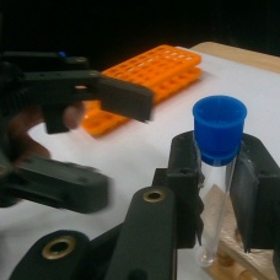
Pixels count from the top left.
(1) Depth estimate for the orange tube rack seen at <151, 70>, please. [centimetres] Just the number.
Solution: 47.9
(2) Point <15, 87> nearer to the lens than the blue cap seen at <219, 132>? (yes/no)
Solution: No.
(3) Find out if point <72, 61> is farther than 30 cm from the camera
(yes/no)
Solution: No.
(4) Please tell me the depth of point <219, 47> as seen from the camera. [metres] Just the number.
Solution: 0.650
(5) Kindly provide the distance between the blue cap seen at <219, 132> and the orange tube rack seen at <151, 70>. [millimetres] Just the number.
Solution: 431
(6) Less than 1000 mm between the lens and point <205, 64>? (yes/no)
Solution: Yes.
